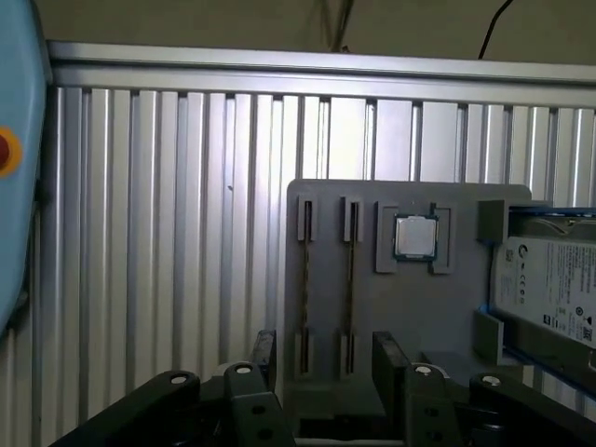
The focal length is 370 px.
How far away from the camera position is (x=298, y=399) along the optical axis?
308 millimetres

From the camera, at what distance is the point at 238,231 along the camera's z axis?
310 millimetres

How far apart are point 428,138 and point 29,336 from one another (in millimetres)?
378

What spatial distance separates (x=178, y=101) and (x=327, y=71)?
12.8 cm

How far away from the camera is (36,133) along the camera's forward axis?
26.8 centimetres

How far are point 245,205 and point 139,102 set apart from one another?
0.12m

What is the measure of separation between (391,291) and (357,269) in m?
0.03

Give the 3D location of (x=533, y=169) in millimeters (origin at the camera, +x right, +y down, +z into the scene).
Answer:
(202, -50, 314)

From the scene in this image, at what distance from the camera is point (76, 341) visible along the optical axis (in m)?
0.31

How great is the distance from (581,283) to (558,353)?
0.163 ft

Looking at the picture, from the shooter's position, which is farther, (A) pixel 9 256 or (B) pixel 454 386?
(A) pixel 9 256

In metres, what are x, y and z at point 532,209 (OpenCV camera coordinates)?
(0.166, -0.012, 0.259)

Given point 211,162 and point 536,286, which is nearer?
point 536,286

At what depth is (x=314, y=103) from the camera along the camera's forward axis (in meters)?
0.31

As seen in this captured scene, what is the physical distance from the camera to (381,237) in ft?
0.97

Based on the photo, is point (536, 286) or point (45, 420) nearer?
point (536, 286)

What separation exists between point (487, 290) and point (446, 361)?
7.0cm

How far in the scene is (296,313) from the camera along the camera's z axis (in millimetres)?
309

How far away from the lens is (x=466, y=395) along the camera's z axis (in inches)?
4.20

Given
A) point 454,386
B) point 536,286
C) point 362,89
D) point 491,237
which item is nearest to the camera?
point 454,386

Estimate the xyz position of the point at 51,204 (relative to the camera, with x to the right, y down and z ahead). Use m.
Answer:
(-0.207, -0.019, 0.306)

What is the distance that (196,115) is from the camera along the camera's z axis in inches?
12.04

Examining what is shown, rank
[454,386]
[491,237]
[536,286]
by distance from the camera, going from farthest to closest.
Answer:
1. [491,237]
2. [536,286]
3. [454,386]
